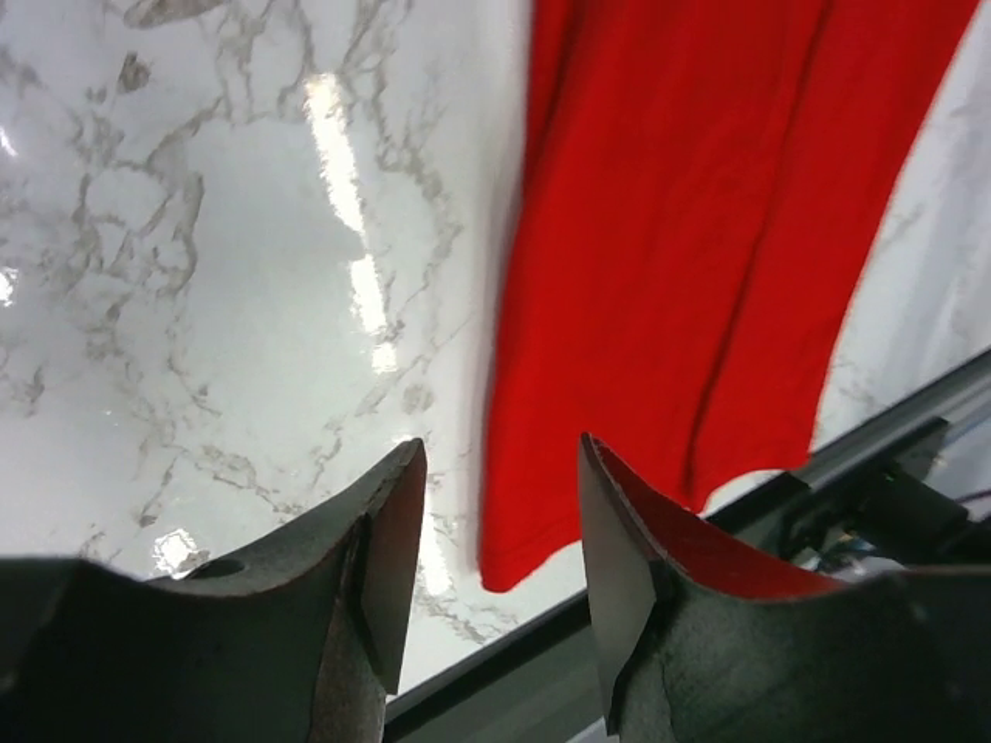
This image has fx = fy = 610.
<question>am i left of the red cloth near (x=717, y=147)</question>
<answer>yes</answer>
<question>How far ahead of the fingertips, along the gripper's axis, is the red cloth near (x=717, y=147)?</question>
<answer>The along-axis distance from the fingertips to the red cloth near (x=717, y=147) works out to 0.136 m.</answer>
